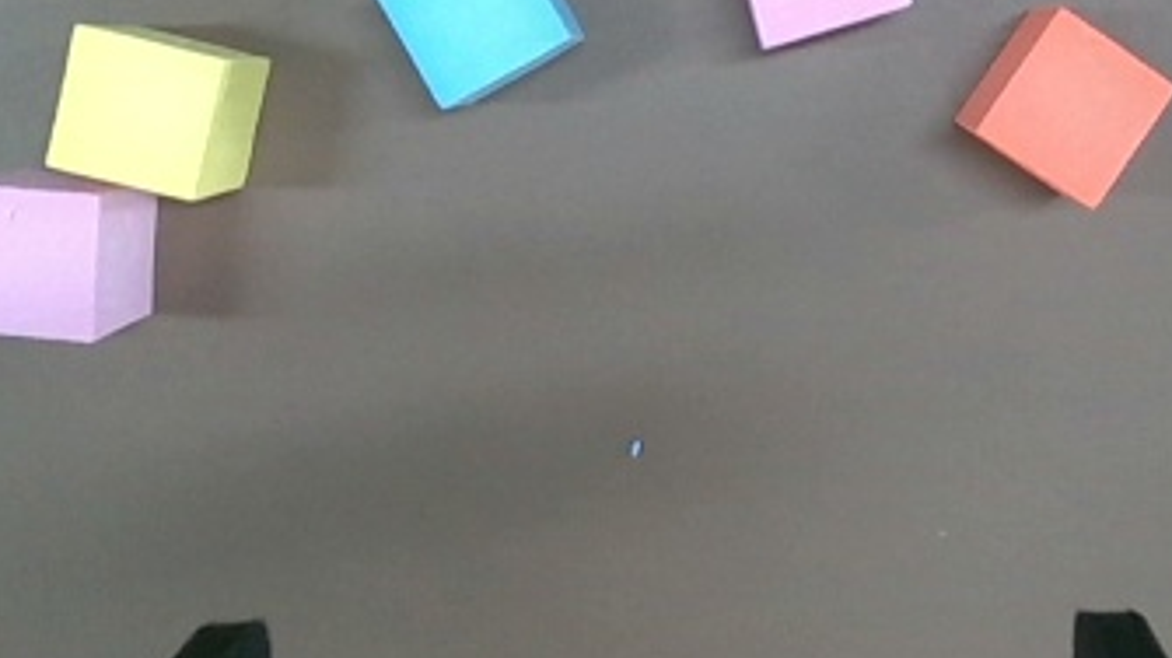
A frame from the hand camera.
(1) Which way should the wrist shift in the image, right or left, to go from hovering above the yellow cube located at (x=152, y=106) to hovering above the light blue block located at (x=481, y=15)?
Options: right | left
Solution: right
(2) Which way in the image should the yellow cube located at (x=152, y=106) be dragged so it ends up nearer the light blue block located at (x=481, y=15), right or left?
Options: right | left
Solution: right
